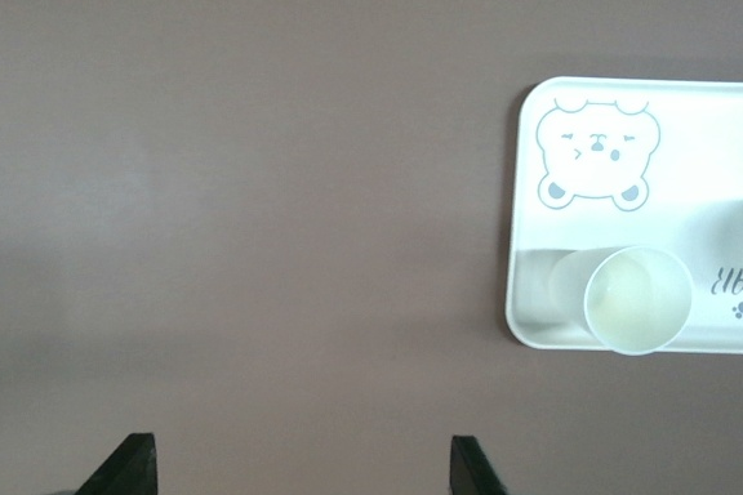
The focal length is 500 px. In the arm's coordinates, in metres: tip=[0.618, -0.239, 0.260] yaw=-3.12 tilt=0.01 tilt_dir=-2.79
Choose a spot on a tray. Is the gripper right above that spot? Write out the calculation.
Tray: at (630, 161)
Where the gripper would land: (321, 319)
Gap right in the picture ≈ 0.258 m
Gap up in the picture ≈ 0.129 m
Picture right, in the arm's axes = (cos(yaw), sin(yaw)) = (cos(-3.12), sin(-3.12)) = (-1.000, -0.022)
Picture up, in the arm's axes = (-sin(yaw), cos(yaw)) = (0.022, -1.000)
Move = gap right × picture right + gap up × picture up = 0.258 × (-1.000, -0.022) + 0.129 × (0.022, -1.000) = (-0.255, -0.135) m
Goal = tip + move = (0.618, -0.239) + (-0.255, -0.135) = (0.363, -0.374) m
Length of the move = √((-0.255)² + (-0.135)²) = 0.289 m
Lined up (within 0.02 m)? 0.289 ≥ 0.02, so no
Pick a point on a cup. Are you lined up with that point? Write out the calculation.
Cup: at (627, 294)
Where the gripper would land: (321, 319)
Gap right in the picture ≈ 0.252 m
Gap up in the picture ≈ 0.020 m
Picture right, in the arm's axes = (cos(yaw), sin(yaw)) = (cos(-3.12), sin(-3.12)) = (-1.000, -0.022)
Picture up, in the arm's axes = (-sin(yaw), cos(yaw)) = (0.022, -1.000)
Move = gap right × picture right + gap up × picture up = 0.252 × (-1.000, -0.022) + 0.020 × (0.022, -1.000) = (-0.252, -0.026) m
Goal = tip + move = (0.618, -0.239) + (-0.252, -0.026) = (0.366, -0.265) m
Length of the move = √((-0.252)² + (-0.026)²) = 0.253 m
Lined up (within 0.02 m)? 0.253 ≥ 0.02, so no
